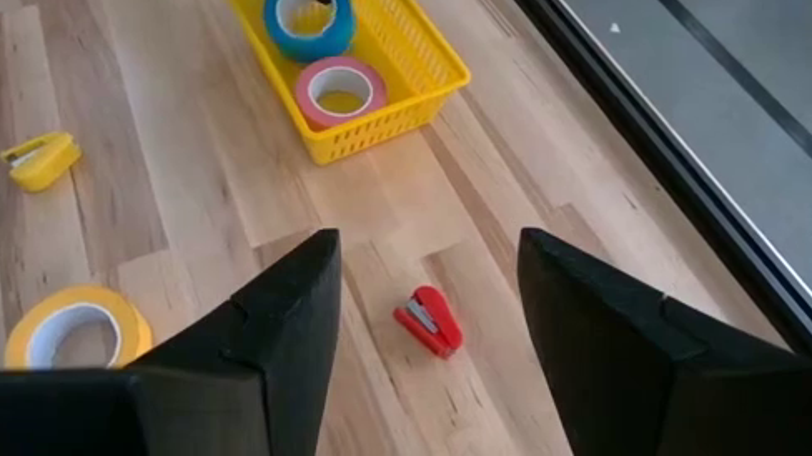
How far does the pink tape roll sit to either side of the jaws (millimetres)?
Should be 43 mm left.
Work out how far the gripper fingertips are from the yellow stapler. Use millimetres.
About 299 mm from the yellow stapler.
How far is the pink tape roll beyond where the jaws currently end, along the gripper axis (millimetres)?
269 mm along the approach axis.
